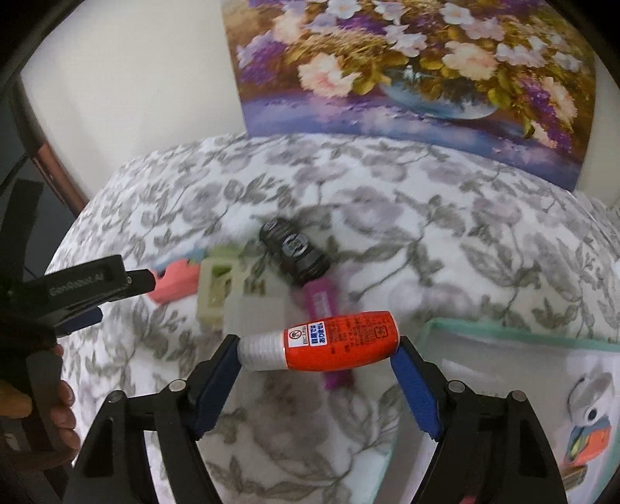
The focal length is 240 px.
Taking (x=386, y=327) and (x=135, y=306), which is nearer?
(x=386, y=327)

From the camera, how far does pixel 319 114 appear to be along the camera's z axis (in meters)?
0.30

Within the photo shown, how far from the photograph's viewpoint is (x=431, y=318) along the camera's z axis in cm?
15.8

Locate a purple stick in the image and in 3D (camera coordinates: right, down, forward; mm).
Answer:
(326, 306), at (8, 24, 166)

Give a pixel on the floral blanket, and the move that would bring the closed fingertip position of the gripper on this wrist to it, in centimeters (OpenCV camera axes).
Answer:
(446, 248), offset (11.4, -5.8, 5.6)

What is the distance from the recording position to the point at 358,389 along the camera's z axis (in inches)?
5.59

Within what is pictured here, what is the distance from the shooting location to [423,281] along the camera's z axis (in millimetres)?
174

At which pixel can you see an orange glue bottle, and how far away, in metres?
(341, 339), 0.103 metres

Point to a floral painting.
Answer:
(407,74)

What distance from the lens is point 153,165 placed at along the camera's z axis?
396 mm

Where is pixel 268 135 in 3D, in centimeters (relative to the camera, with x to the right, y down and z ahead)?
(-7.7, -22.9, 34.6)

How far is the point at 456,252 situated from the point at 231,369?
0.19 meters

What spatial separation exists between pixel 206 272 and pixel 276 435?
0.430ft

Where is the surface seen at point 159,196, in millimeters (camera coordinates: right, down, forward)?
(-248, -122, 311)

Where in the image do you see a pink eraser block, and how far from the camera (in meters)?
(174, 281), 0.188 meters

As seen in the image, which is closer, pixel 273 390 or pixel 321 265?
pixel 273 390

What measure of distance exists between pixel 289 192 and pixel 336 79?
7.41 inches

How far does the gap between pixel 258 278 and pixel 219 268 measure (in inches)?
1.40

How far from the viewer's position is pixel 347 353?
101 millimetres

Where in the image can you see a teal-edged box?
(523,372)

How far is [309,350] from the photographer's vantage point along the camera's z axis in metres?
0.10

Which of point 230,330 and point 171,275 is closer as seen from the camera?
point 230,330

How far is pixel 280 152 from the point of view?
1.004 feet
